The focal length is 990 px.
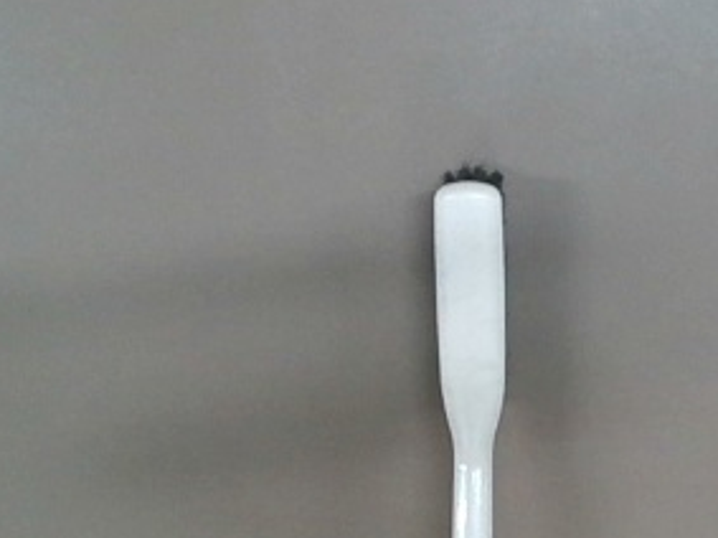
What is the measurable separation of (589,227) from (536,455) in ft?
0.495

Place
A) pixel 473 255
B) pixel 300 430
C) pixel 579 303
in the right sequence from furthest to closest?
pixel 300 430, pixel 579 303, pixel 473 255

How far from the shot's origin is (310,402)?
0.640 m

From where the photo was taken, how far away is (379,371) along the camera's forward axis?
627 millimetres

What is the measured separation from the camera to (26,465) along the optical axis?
2.243 ft

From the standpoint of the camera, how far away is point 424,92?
587 mm

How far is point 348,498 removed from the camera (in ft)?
2.124

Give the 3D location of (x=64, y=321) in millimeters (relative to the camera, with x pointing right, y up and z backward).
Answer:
(-181, -33, -660)

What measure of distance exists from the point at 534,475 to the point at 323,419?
13.9cm

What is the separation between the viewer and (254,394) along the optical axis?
646 mm

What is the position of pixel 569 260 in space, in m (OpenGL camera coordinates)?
(0.129, 0.005, -0.590)

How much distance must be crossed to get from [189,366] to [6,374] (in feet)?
0.389

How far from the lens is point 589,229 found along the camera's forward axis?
22.98 inches

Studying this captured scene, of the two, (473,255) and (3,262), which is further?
(3,262)

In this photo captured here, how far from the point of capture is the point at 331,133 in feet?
1.978

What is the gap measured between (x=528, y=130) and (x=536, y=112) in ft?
0.038

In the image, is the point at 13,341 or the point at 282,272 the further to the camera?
the point at 13,341

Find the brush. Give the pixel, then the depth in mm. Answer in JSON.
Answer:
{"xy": [468, 346], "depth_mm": 554}
